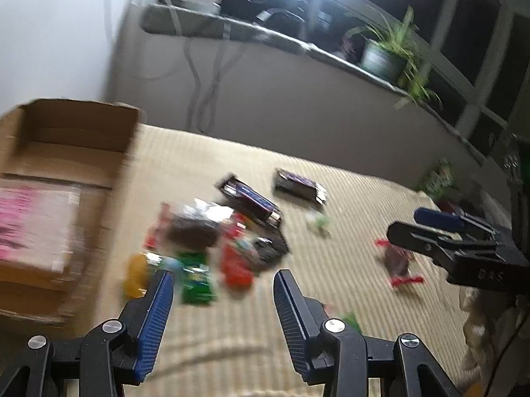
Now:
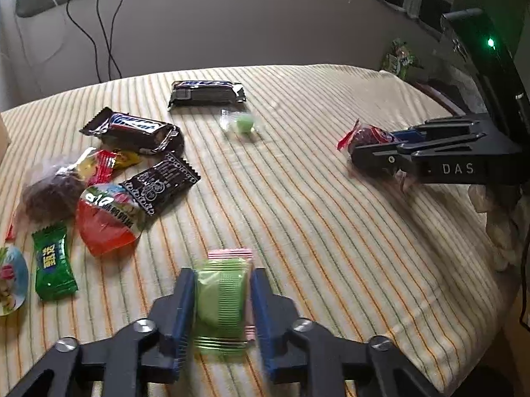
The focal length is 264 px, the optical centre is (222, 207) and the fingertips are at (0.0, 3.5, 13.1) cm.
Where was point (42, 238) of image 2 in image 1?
[188, 259]
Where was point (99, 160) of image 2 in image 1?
[234, 218]
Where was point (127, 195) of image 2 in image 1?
[254, 252]
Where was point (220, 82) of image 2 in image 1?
[310, 182]
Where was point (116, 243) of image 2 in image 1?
[244, 280]
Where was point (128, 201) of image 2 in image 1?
[254, 256]
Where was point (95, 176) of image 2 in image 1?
[229, 229]
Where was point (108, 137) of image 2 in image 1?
[236, 200]
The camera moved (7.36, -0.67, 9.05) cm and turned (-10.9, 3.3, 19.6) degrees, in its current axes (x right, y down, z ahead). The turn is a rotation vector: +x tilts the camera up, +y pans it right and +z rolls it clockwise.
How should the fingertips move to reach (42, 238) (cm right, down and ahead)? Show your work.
In image 1: (188, 259)
Lens distortion: too large to triangulate
Depth by eye ≈ 12.7 cm
Right of the camera ≈ -10.6 cm
Down from the camera ≈ 1.8 cm
Offset = (right, down, depth) − fingertips = (-10.6, 1.8, 12.7) − (0.0, 3.5, 13.1) = (-10.6, -1.7, -0.4) cm
Between the fingers? no
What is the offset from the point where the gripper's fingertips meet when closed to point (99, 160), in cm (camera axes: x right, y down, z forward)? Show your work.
In image 1: (234, 218)
Lens distortion: too large to triangulate
Depth by eye ≈ 15.8 cm
Right of the camera ≈ -8.2 cm
Down from the camera ≈ -3.1 cm
Offset = (right, down, depth) − fingertips = (-8.2, -3.1, 15.8) − (0.0, 3.5, 13.1) = (-8.2, -6.6, 2.7) cm
Between the fingers? no
